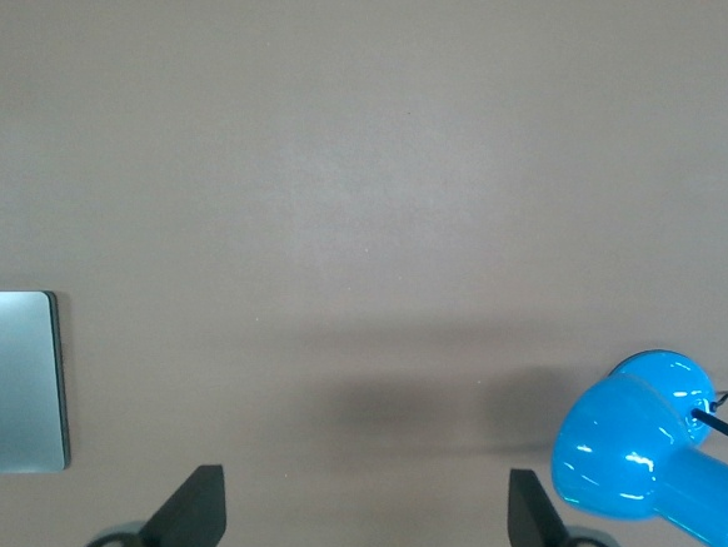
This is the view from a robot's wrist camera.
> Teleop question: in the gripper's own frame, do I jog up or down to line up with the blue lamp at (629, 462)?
down
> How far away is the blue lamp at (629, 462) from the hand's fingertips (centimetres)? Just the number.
24.4
